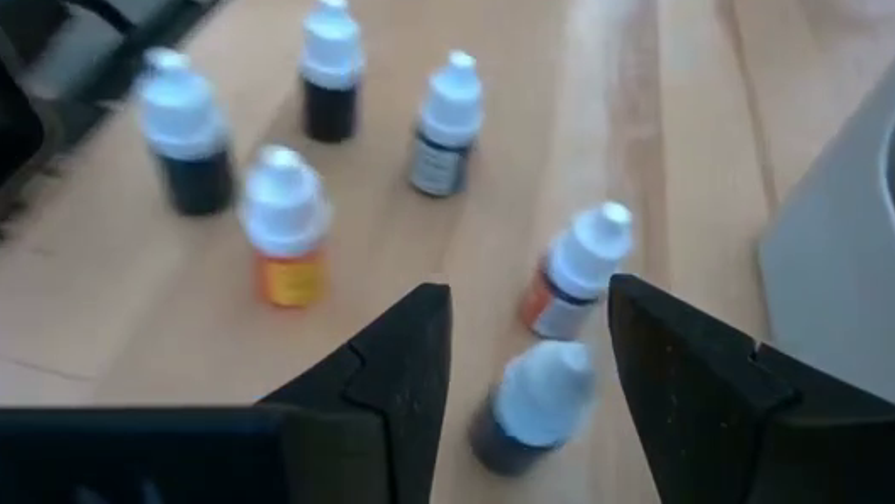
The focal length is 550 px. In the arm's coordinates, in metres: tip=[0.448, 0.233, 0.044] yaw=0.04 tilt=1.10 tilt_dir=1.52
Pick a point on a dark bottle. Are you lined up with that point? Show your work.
Dark bottle: pixel (531, 403)
Where the gripper would land, going straight down: (489, 388)
Gap right in the image ≈ 0.001 m
Gap up in the image ≈ -0.017 m
Image right, in the arm's axes = (cos(yaw), sin(yaw)) = (cos(0.04), sin(0.04)) = (0.999, 0.040)
Image up, in the arm's axes = (-sin(yaw), cos(yaw)) = (-0.040, 0.999)
Move = gap right × image right + gap up × image up = 0.001 × (0.999, 0.040) + (-0.017) × (-0.040, 0.999) = (0.002, -0.017) m
Target = tip + move = (0.448, 0.233) + (0.002, -0.017) = (0.450, 0.216) m
Distance to move = √(0.002² + (-0.017)²) = 0.017 m
Lined up (within 0.02 m)? 0.017 < 0.02, so yes
